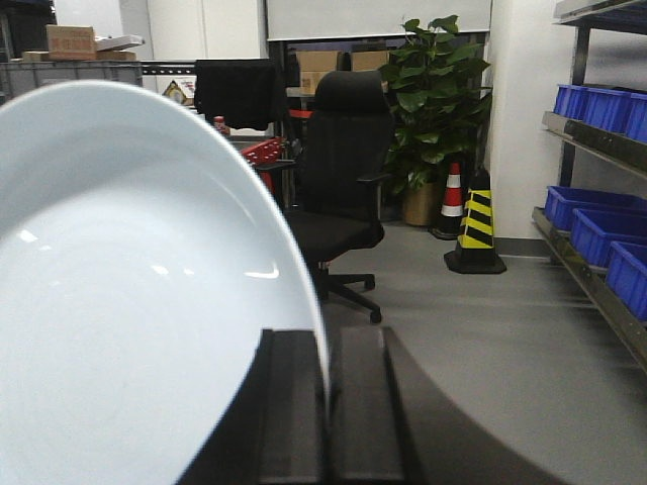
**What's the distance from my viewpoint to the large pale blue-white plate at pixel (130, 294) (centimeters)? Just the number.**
16.6

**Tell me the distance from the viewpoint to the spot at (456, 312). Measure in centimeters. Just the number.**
239.2

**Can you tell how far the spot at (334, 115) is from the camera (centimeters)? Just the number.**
245.9

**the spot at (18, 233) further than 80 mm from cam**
yes

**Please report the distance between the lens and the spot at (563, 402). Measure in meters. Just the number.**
1.754

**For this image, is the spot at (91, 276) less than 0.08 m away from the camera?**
no

